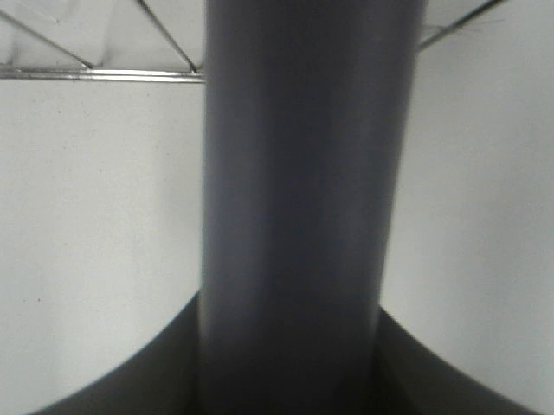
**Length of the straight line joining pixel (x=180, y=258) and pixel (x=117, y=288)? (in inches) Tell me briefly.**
The real-world distance between pixel (x=180, y=258) and pixel (x=117, y=288) is approximately 1.2 in.

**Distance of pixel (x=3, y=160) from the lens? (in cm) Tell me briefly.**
Pixel (x=3, y=160) sits 18.1 cm from the camera.

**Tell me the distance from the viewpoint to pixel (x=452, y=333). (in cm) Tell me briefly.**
From where the picture was taken, pixel (x=452, y=333) is about 20.6 cm away.

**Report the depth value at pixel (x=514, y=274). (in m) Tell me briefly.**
From the viewpoint of this photo, pixel (x=514, y=274) is 0.203 m away.

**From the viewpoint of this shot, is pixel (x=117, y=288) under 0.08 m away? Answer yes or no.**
No.

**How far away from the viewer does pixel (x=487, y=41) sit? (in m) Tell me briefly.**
Along the camera's viewing axis, pixel (x=487, y=41) is 0.185 m out.

